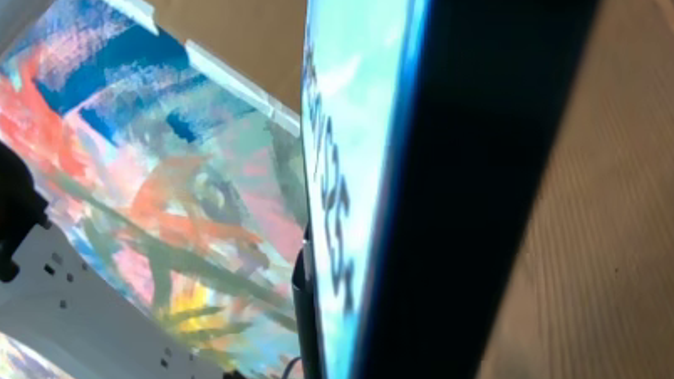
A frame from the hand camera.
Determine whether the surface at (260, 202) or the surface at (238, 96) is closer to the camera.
the surface at (238, 96)
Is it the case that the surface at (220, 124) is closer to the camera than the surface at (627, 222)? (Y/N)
N
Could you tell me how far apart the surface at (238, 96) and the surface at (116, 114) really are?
23.1 centimeters
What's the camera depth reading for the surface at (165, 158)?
100.1 centimeters
